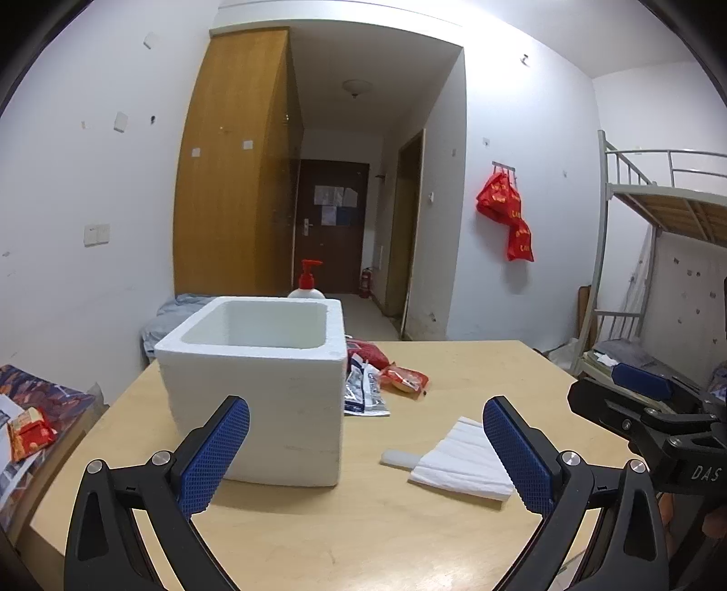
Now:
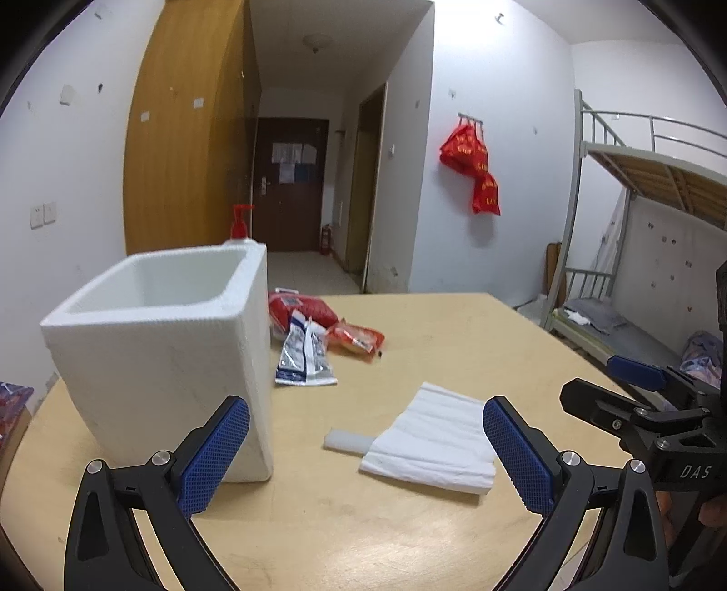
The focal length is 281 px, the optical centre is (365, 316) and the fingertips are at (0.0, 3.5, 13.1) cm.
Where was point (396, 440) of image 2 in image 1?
[438, 458]
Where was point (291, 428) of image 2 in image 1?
[354, 448]
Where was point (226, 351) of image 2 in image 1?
[332, 383]
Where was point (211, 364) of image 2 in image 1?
[319, 392]
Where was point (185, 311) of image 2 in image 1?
[298, 353]
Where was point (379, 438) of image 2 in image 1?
[424, 456]
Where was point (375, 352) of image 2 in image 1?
[420, 391]
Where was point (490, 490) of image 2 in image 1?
[510, 497]
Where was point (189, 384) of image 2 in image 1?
[298, 406]
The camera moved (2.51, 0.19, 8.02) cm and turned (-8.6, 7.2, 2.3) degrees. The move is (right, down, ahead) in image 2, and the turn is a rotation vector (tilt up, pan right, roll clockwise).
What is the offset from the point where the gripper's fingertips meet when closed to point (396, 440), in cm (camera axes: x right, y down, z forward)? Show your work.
Same point in image 1: (438, 458)
Lens distortion: too large to triangulate
Estimated depth ≈ 25.0 cm
Right of the camera ≈ 3.0 cm
Down from the camera ≈ 11.9 cm
Offset = (right, down, depth) − fingertips = (3.0, 11.9, 25.0) − (0.0, 3.5, 13.1) = (3.0, 8.4, 11.9) cm
Between the fingers? no
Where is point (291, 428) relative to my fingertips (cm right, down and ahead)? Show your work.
Same point in image 1: (354, 448)
Lens distortion: too large to triangulate
Estimated depth ≈ 26.5 cm
Right of the camera ≈ -7.5 cm
Down from the camera ≈ 11.5 cm
Offset = (right, down, depth) − fingertips = (-7.5, 11.5, 26.5) − (0.0, 3.5, 13.1) = (-7.5, 8.0, 13.4) cm
Between the fingers? no
